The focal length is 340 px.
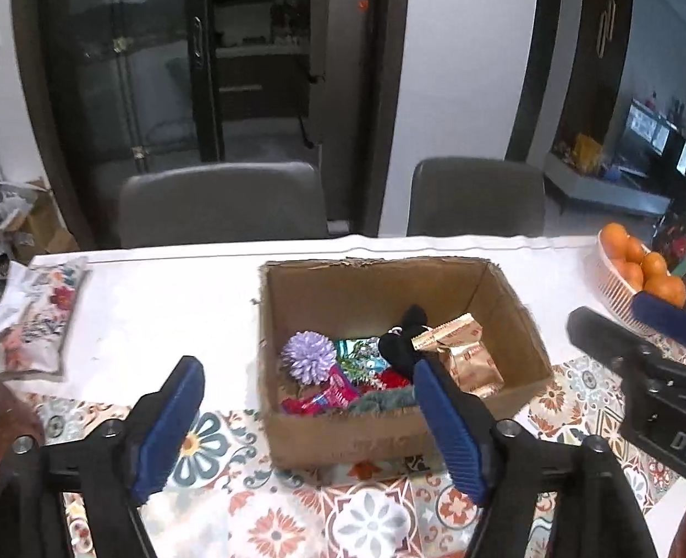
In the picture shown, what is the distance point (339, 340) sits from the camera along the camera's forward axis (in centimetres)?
38.8

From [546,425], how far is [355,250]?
1.324 feet

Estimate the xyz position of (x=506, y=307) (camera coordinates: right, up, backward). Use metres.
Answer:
(0.164, -0.028, -0.309)

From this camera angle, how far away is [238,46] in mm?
2294

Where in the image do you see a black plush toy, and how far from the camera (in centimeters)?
(401, 347), 31.0 centimeters

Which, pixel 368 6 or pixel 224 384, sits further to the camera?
pixel 368 6

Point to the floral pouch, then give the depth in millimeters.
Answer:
(37, 317), 322 millimeters

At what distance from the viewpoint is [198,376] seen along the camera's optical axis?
0.108m

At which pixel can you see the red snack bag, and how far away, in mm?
(319, 397), 335 mm

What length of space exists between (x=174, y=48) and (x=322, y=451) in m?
1.408

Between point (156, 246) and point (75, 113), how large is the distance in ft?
3.908

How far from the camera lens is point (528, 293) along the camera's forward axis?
527 millimetres

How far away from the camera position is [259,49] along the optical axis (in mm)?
2349

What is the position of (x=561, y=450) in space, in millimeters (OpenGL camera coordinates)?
(62, -47, -70)

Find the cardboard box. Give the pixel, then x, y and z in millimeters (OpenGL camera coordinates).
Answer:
[401,441], at (54, -140, -268)

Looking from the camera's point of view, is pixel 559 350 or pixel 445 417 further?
pixel 559 350

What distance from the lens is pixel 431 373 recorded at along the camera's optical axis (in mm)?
111

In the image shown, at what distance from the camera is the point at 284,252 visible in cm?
54.8

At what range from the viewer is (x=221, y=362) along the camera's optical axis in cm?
38.8

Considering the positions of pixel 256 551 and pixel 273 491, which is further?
pixel 273 491

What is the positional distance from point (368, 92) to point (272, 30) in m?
1.744
